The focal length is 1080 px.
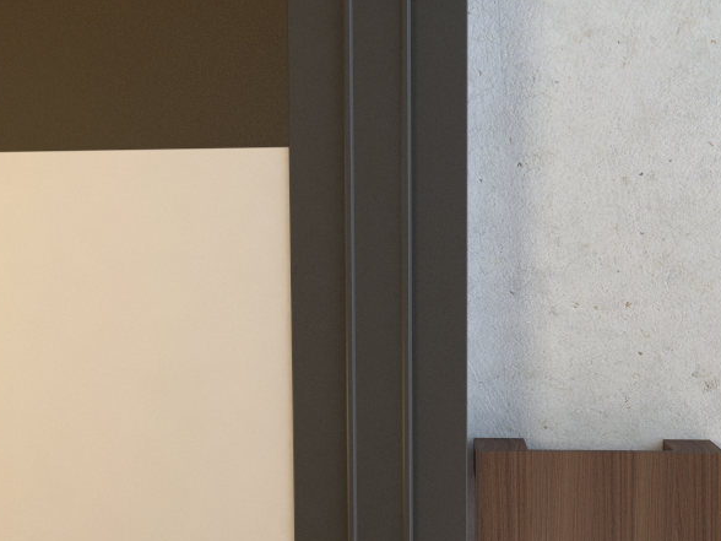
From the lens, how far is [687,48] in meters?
1.59

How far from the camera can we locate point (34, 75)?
1.53 metres

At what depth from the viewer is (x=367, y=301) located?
1491 mm

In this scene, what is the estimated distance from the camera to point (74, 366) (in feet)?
5.07

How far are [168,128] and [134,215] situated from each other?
0.43ft

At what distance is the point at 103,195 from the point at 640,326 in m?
0.81

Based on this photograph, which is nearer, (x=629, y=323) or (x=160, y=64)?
(x=160, y=64)

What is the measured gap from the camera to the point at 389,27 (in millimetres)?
1474

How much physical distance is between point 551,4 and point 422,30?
24 centimetres

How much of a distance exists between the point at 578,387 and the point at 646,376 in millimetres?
102

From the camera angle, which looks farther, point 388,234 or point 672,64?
point 672,64

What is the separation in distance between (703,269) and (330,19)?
0.65 m

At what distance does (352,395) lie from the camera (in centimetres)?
149

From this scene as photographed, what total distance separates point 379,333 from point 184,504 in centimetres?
38

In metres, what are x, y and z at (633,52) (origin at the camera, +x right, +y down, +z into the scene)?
(0.40, -0.32, 1.60)

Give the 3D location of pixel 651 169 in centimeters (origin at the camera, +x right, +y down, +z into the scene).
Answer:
(43, -15, 160)

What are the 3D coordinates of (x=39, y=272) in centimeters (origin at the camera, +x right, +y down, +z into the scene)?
(-46, 0, 154)

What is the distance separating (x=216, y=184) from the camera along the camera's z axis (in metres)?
1.52

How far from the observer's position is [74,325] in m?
1.54

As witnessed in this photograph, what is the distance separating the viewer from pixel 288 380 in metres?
1.52
